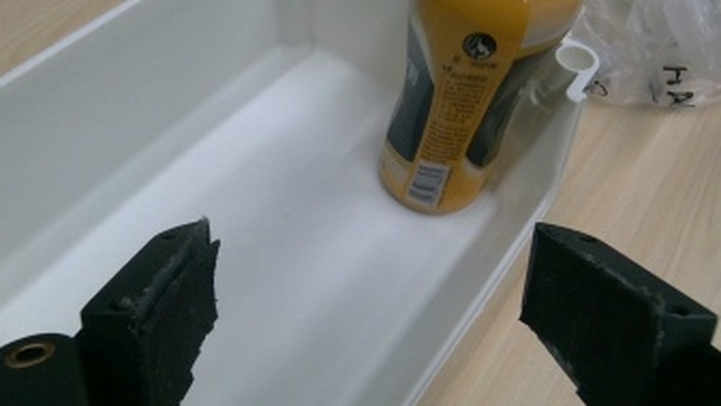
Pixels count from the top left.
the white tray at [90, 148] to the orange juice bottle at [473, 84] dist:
193 millimetres.
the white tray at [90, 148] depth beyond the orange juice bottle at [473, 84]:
56 millimetres.
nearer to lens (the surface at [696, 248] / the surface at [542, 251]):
The surface at [542, 251].
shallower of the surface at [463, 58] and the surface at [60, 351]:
The surface at [60, 351].
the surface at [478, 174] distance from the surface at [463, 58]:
78 millimetres.
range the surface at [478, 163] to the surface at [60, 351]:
197 millimetres.
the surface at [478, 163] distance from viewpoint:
227 millimetres.
